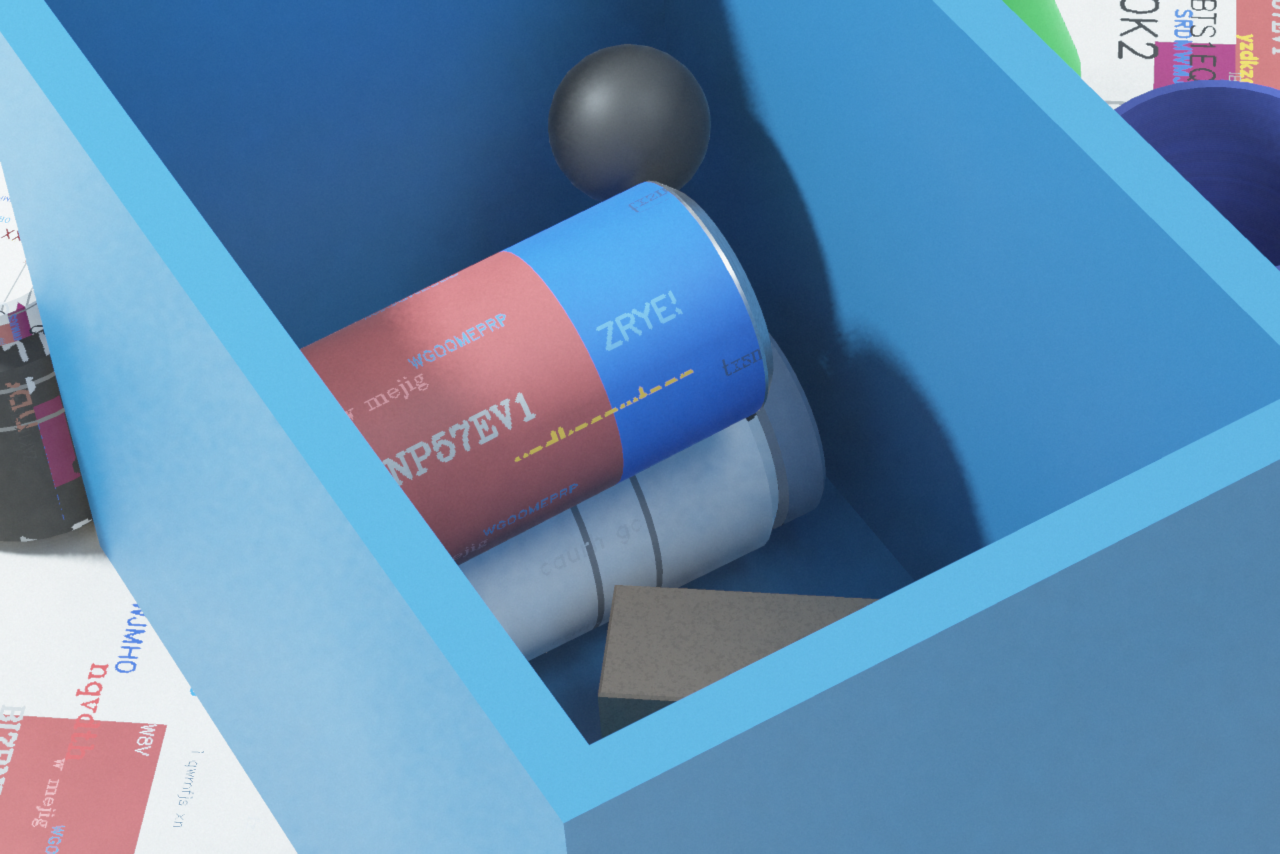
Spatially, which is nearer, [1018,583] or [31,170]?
[1018,583]

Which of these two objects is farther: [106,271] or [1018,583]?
[106,271]

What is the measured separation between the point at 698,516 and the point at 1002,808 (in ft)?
0.68

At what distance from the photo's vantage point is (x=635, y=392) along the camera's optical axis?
0.87m

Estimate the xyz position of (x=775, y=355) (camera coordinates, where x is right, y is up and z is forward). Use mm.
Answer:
(36, 19, 944)

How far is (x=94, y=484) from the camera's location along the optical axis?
0.97 meters

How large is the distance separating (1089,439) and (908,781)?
5.75 inches

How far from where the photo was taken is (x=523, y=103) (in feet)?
3.14

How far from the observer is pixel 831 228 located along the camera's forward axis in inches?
36.30

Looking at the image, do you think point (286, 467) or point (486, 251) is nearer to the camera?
point (286, 467)

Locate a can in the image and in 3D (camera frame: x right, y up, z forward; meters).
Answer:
(555, 366), at (-0.021, 0.015, 0.858)

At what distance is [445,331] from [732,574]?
0.15 meters

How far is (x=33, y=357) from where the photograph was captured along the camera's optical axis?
3.112 ft

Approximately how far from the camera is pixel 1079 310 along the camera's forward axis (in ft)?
2.66

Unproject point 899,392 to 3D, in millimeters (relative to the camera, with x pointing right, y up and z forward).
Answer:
(69, 9, 928)

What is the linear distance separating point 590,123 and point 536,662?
0.15 meters

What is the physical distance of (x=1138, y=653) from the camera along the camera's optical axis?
733 millimetres

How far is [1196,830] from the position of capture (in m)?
0.80
